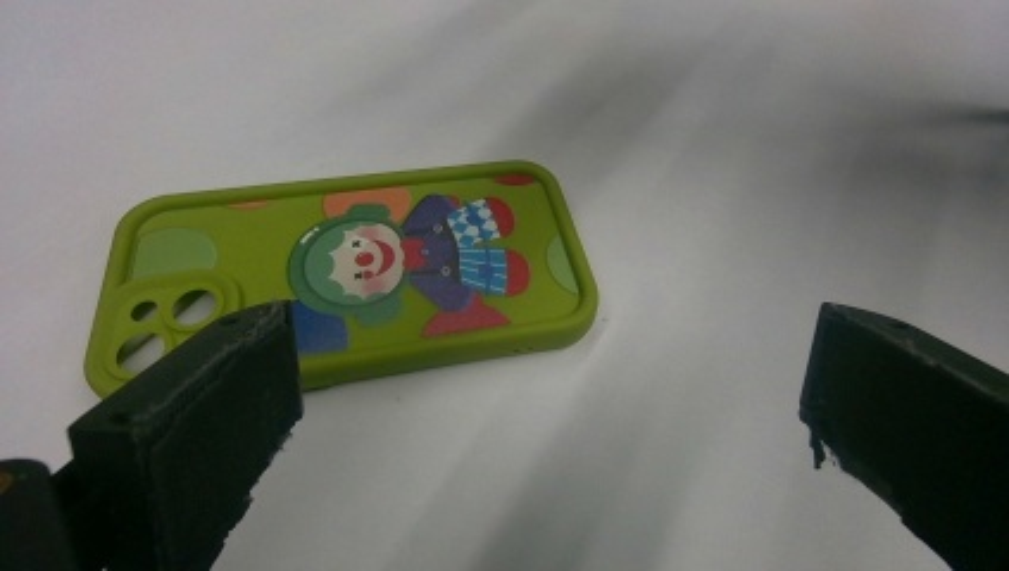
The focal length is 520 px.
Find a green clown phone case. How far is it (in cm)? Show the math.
Position in the image: (424, 265)
Edges: (99, 305), (584, 258)
Apparent span = √((584 − 99)² + (305 − 258)²) = 487 px
True span ≈ 14.8 cm
Depth = focal length × true span ÷ apparent span = 520 × 14.8 ÷ 487 = 15.8 cm
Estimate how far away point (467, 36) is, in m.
0.26
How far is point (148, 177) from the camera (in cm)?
19.6
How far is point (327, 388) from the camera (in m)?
0.15
